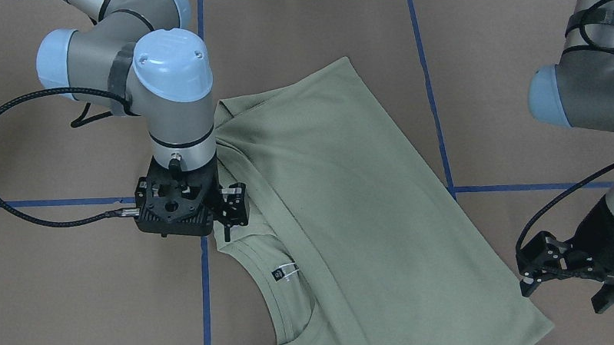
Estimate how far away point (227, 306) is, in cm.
76.8
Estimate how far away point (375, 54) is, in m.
0.963
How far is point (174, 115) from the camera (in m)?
0.544
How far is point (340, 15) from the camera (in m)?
0.998
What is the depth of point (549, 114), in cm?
65.0
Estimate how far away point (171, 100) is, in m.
0.527
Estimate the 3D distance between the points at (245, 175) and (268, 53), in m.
0.239
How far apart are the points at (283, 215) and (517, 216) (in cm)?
37.8
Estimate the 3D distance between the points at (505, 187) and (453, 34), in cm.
30.2
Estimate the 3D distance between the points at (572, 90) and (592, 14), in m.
0.093
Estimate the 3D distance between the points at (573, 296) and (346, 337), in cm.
35.4
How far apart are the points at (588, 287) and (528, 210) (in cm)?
13.6
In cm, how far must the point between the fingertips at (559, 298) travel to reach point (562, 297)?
14.2
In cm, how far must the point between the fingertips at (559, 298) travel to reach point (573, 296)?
15.2
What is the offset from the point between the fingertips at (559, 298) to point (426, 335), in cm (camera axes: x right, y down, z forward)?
-14.4, 7.6, 7.5
